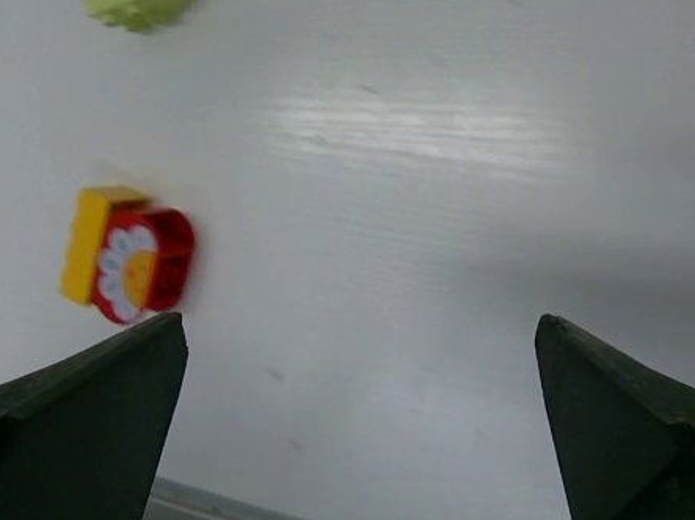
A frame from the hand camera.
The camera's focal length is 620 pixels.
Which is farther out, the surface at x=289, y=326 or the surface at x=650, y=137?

surface at x=289, y=326

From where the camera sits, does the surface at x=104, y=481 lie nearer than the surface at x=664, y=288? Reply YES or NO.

YES.

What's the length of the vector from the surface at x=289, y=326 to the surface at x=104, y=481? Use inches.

8.8

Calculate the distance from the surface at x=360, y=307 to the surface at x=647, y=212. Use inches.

5.7

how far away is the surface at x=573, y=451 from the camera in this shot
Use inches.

4.7

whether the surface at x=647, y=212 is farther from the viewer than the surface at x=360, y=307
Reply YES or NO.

NO.

